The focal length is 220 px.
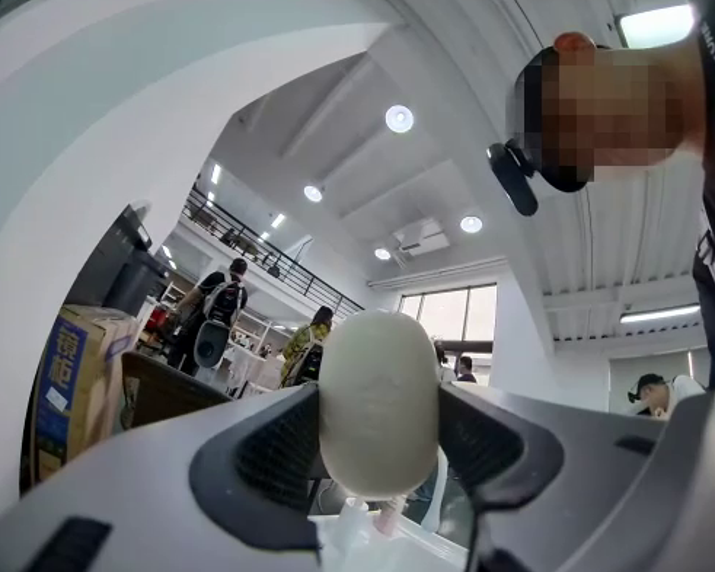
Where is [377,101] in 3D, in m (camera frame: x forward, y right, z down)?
(3.729, 0.370, -3.825)

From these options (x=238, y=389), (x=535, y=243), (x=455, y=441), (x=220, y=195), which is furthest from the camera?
(x=220, y=195)

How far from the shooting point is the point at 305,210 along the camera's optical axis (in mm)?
6361

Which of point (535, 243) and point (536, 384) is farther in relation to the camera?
point (536, 384)

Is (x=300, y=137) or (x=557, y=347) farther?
(x=300, y=137)

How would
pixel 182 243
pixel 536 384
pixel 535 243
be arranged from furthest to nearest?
pixel 182 243, pixel 536 384, pixel 535 243

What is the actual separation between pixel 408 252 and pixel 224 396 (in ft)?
21.197

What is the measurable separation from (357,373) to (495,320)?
5.695 meters

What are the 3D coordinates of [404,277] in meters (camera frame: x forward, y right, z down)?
(6.892, 1.479, -0.277)

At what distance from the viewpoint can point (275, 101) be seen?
424.3 centimetres

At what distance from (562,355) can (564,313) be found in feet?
4.267

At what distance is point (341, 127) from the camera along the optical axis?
4.545 m

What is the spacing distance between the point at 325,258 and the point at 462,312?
14.681 feet

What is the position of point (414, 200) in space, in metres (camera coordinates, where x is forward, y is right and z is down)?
(5.356, 1.454, -2.231)

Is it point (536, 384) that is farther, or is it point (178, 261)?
point (178, 261)

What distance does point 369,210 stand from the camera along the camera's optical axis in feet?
20.492

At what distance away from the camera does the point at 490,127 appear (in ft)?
3.934

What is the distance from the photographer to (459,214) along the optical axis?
16.889 feet

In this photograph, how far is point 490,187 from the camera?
137.3 centimetres

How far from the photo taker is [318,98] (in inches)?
158.31

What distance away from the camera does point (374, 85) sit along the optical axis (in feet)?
11.318

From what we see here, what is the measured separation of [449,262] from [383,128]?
12.728 feet

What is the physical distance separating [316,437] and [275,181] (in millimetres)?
6765
